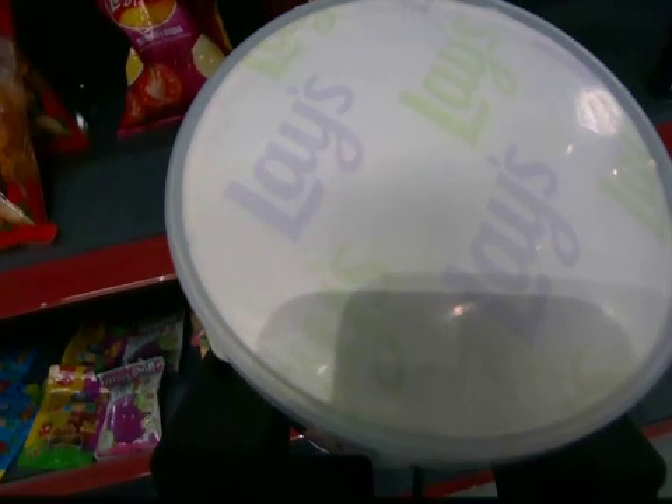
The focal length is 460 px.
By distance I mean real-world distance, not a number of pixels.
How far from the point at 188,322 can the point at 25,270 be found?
43.9cm

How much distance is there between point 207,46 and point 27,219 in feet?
0.79

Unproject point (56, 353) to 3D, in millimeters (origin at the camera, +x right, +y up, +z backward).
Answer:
(-504, -184, -825)

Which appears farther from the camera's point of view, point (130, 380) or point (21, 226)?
point (130, 380)

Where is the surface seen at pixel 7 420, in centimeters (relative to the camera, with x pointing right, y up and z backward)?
(-54.8, -28.2, -76.1)

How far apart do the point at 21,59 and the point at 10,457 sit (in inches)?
24.26

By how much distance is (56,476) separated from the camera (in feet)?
2.29

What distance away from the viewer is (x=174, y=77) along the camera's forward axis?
0.48 metres

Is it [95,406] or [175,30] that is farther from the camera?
[95,406]

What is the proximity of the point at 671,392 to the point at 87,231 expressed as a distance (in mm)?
1253

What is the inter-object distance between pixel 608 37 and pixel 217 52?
44.0 cm

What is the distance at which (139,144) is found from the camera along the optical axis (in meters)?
0.50

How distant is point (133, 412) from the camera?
702 millimetres

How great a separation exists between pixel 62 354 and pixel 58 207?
1.651 ft

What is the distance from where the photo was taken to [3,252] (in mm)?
401

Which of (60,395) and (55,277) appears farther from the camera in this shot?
(60,395)

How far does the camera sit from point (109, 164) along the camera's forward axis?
1.570ft

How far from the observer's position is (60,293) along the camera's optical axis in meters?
0.39

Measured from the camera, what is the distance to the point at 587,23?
1.748 ft

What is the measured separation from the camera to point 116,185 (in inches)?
17.67

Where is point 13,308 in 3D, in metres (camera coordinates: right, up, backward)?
(-0.280, -0.049, -0.397)
